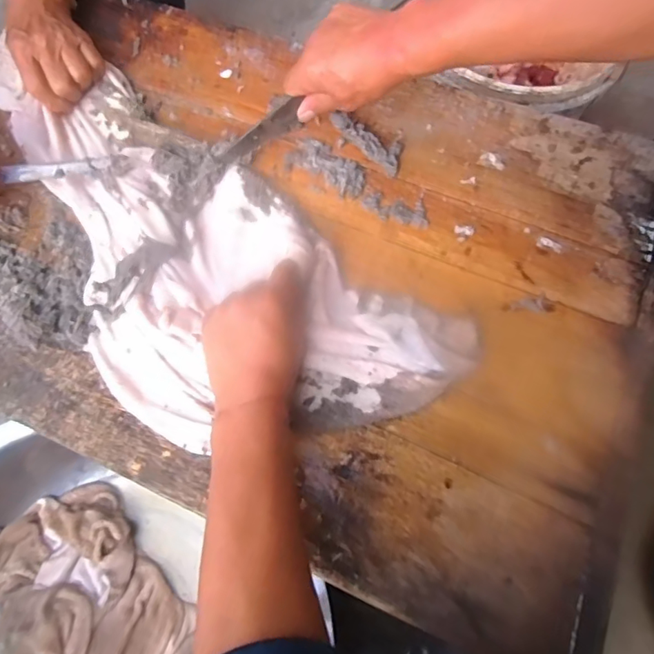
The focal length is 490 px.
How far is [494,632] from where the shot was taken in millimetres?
385

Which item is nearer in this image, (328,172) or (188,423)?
(188,423)

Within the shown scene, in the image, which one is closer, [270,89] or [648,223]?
[648,223]

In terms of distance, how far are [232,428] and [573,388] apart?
28.7 centimetres

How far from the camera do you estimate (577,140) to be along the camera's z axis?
1.660ft

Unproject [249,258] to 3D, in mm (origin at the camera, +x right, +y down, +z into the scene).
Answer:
(-76, -71, 472)

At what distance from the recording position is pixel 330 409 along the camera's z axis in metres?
0.426

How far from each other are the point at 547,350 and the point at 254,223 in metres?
0.297

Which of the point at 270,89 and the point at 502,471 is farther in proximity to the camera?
the point at 270,89

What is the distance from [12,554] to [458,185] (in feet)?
2.510

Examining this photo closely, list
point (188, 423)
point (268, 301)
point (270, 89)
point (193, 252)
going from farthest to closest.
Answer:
point (270, 89)
point (193, 252)
point (188, 423)
point (268, 301)

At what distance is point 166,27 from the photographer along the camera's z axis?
569mm

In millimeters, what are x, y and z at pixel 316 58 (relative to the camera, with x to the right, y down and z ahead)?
(-10, -243, 410)

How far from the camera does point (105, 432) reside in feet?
1.425

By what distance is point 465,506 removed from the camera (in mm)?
412

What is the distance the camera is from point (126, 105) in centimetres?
51.6

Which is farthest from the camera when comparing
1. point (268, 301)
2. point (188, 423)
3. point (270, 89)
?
point (270, 89)

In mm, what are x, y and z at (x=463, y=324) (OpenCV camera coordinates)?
(121, -6, 437)

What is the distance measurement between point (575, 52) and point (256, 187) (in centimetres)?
29.8

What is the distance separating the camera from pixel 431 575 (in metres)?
0.395

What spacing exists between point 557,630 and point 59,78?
0.677 m

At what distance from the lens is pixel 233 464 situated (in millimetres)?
342

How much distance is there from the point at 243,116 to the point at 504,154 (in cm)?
29.1
